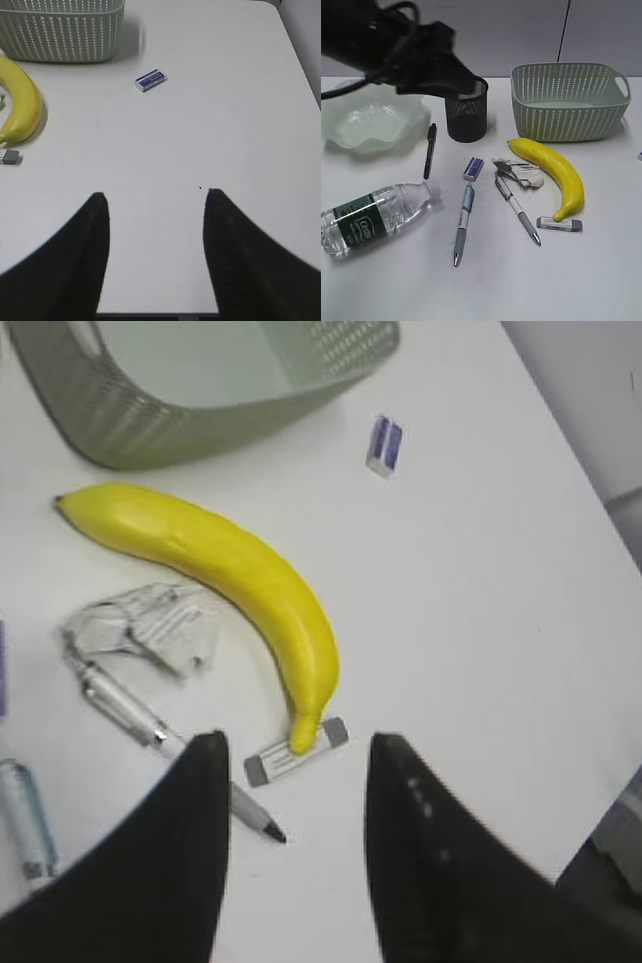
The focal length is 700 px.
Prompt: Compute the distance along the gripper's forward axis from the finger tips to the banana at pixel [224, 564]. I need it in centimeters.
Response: Roughly 25.4 cm ahead of the tips.

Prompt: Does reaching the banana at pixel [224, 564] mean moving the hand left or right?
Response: Going by the photo, left.

